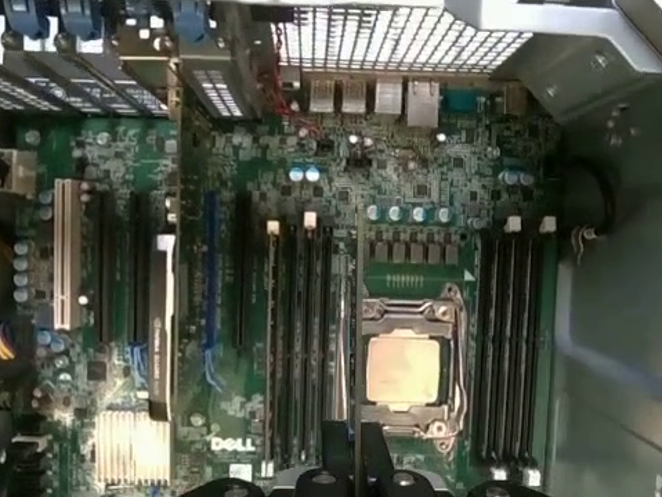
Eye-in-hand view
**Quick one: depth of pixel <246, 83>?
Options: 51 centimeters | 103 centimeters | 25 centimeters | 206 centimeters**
25 centimeters

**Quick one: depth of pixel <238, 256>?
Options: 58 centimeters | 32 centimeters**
32 centimeters

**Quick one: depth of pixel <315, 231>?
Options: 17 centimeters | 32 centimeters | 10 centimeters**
32 centimeters

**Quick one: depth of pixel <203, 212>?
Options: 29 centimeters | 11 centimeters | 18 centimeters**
29 centimeters

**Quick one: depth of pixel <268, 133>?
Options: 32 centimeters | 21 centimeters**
32 centimeters

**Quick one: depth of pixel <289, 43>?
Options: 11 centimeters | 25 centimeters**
25 centimeters

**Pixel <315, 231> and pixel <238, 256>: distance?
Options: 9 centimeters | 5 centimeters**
5 centimeters

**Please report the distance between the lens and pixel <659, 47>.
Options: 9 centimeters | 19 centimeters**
19 centimeters

